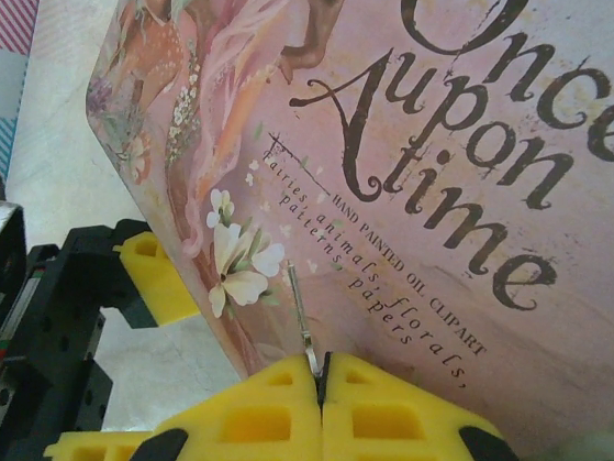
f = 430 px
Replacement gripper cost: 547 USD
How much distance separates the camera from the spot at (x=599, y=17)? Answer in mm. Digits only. 65
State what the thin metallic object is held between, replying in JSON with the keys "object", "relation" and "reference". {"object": "thin metallic object", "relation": "between", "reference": "yellow gripper jaws"}
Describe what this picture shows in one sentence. A yellow and black gripper holds a thin metallic object in front of a pink, illustrated cover titled "Once upon a time", with another black and yellow mechanical part at the left.
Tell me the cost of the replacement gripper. The replacement gripper costs 547 USD.
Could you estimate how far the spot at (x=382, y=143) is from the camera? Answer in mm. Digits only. 92
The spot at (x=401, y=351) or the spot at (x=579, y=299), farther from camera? spot at (x=401, y=351)
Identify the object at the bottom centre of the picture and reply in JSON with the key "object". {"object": "yellow gripper jaws"}
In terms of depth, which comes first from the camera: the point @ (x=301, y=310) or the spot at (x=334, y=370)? spot at (x=334, y=370)
